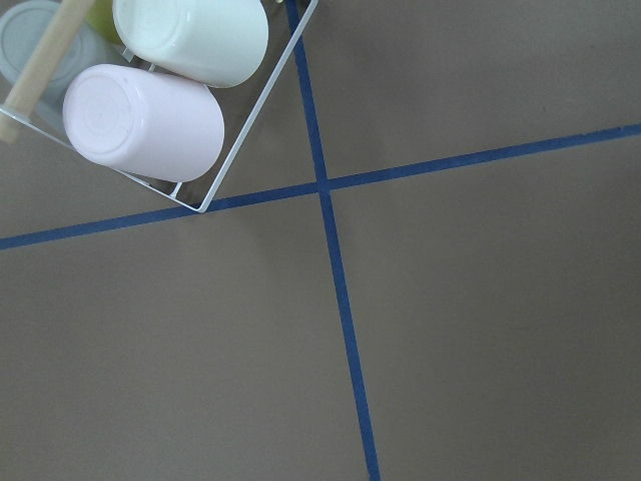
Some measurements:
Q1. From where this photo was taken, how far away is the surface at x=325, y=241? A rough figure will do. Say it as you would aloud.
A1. Four hundred nineteen millimetres

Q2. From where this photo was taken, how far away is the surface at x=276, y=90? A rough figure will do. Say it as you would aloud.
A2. Four hundred thirty millimetres

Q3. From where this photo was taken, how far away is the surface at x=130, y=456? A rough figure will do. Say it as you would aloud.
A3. Four hundred sixteen millimetres

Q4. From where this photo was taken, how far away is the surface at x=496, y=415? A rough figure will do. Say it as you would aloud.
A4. Four hundred two millimetres

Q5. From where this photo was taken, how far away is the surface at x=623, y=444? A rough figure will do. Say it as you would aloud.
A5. Three hundred ninety-five millimetres

